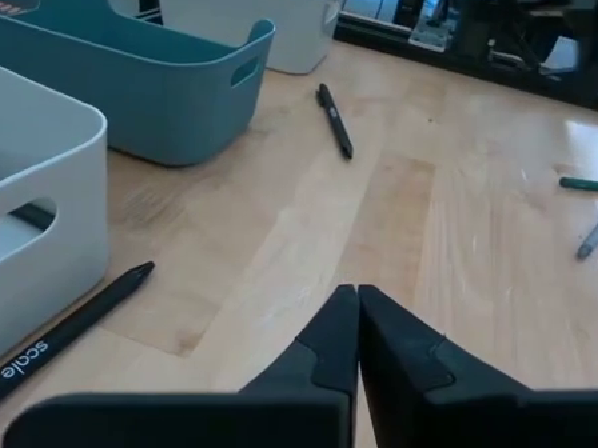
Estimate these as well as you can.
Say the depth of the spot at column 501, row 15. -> It's roughly 0.544 m from the lens.
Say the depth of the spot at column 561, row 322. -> It's roughly 0.240 m from the lens.
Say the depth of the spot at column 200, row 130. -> It's roughly 0.287 m from the lens.
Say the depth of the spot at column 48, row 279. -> It's roughly 0.185 m from the lens.
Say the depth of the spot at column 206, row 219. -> It's roughly 0.268 m from the lens.
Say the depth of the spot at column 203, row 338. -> It's roughly 0.201 m from the lens.
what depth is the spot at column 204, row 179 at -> That's 0.302 m.
